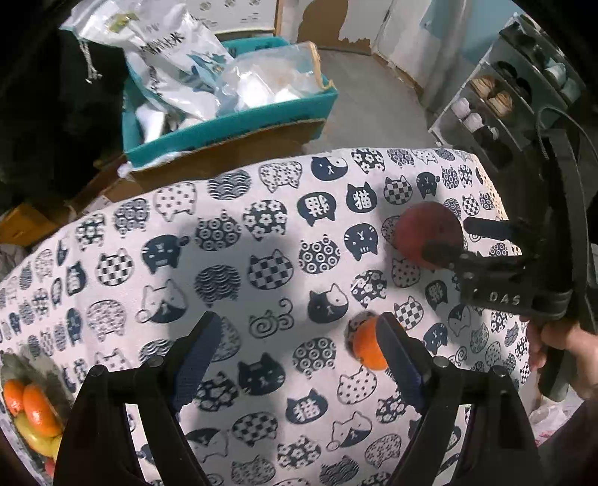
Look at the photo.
**Question:** Point to the teal box, then give the depth in cm.
**Answer:** (231,123), 27.7 cm

**Question:** Please determine whether the spot at (422,246) is closer to the camera than the spot at (349,240).
**Answer:** Yes

**Question:** Which one's nearer, the spot at (188,393) or the spot at (289,394)?
**Answer:** The spot at (188,393)

**Question:** Give me the depth of the small orange at (366,345). Give it in cm.
**Answer:** About 17.0 cm

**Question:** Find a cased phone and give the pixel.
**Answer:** Can't see any cased phone

